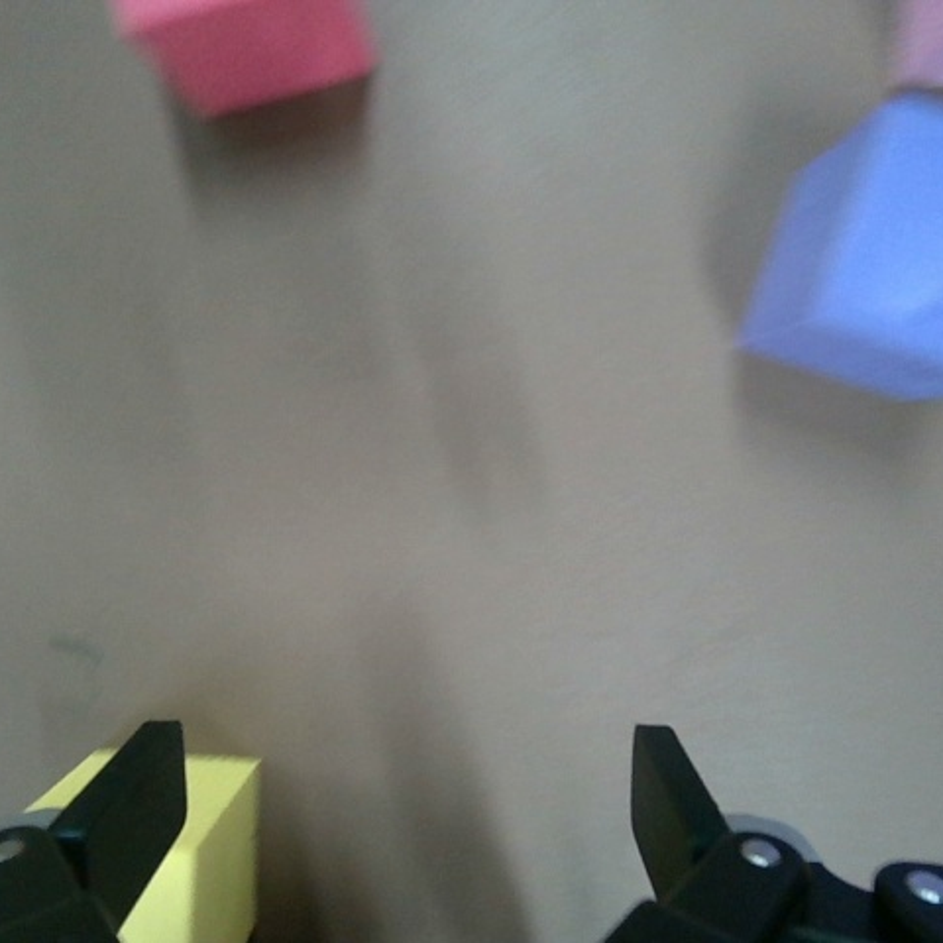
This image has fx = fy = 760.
Q: Hit the blue block seen at (914,283) from its right side, as seen in the image: would it move toward the picture's middle?
A. yes
B. no
A: A.
Q: If a pan meant to centre the pink block seen at (228,54) went the wrong way, which edge of the view would the pink block seen at (228,54) drift toward, right or left?
A. left
B. right
A: A.
Q: If I crop a thin strip at a time from the right side, which of the blue block seen at (914,283) or the pink block seen at (228,54) stays in the picture longer?
A. the blue block
B. the pink block
A: B.
